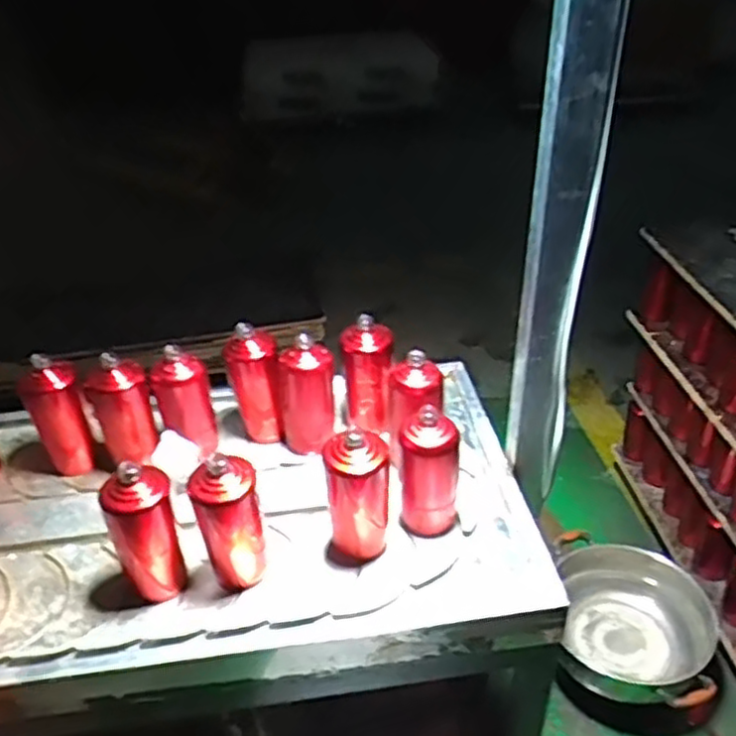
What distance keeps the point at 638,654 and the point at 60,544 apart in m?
1.17

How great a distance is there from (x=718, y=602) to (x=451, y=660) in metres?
1.00

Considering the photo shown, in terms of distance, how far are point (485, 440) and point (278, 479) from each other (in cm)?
33.2

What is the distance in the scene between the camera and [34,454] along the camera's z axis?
46.87 inches

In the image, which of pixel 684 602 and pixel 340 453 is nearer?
pixel 340 453

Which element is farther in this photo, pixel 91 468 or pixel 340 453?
pixel 91 468

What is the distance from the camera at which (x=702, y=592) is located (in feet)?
5.22

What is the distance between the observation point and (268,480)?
115.1cm

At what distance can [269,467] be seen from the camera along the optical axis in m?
1.16

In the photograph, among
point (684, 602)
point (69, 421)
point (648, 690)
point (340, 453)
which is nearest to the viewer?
point (340, 453)

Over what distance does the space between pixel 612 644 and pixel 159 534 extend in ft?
3.50

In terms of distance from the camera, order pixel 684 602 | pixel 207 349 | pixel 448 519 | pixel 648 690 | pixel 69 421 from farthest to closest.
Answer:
pixel 207 349, pixel 684 602, pixel 648 690, pixel 69 421, pixel 448 519

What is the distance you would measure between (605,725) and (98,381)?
122.5 centimetres

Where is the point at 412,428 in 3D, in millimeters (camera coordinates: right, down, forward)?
(57, 77, 939)

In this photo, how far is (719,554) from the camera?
5.697 feet

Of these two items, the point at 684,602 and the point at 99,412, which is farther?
the point at 684,602

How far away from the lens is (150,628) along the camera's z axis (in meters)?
0.90

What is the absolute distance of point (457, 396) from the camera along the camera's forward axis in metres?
1.29

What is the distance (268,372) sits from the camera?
3.717 ft

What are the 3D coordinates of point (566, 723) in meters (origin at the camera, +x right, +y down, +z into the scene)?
(0.413, 0.738, 1.519)

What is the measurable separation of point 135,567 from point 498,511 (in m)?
0.50

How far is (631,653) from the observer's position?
1.53 meters

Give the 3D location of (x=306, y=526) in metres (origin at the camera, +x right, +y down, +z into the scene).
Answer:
(-0.088, 0.227, 1.050)
